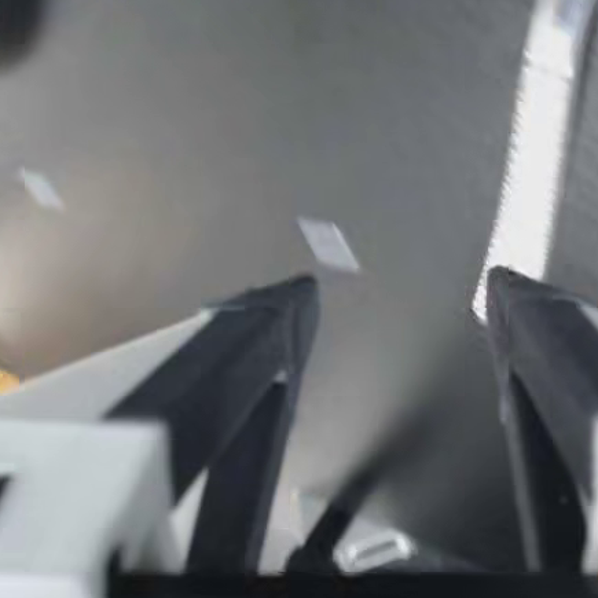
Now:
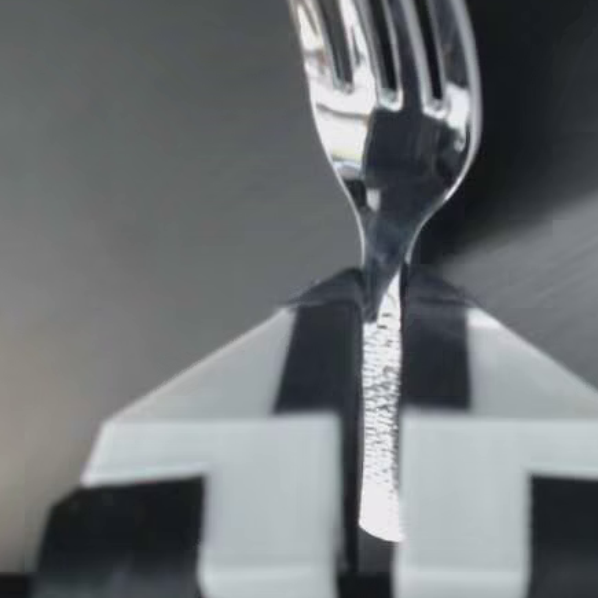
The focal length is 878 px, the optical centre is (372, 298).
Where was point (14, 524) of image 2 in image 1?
[159, 272]
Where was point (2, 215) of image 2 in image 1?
out of view
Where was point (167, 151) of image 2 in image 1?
out of view
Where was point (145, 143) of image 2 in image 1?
out of view
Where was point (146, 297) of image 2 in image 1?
[330, 34]
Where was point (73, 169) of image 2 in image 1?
out of view
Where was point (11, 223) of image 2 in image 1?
out of view
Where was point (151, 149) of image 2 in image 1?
out of view
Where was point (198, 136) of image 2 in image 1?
out of view
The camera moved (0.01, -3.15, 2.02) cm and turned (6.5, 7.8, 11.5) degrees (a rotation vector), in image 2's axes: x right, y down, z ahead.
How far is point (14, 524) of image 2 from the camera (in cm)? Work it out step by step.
In image 1: (159, 272)
Lens distortion: small
Without the rotation = (159, 272) rotated by (-6.5, -7.8, -11.5) degrees = (36, 430)
Parallax in y = 430 - 524 = -94 px
Pixels from centre = 430 - 298 = 132 px
Depth = (focal length · move down - pixels from centre · move ahead) / parallax = (878 · (-3.15) - 132 · 2.02) / (-94) = (-2765.7 - 266.64) / (-94) = -3032.34 / (-94) = 32.3 cm
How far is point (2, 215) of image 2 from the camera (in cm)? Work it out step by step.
In image 1: out of view, so can't triangulate
Estimated depth ≈ 17.7 cm
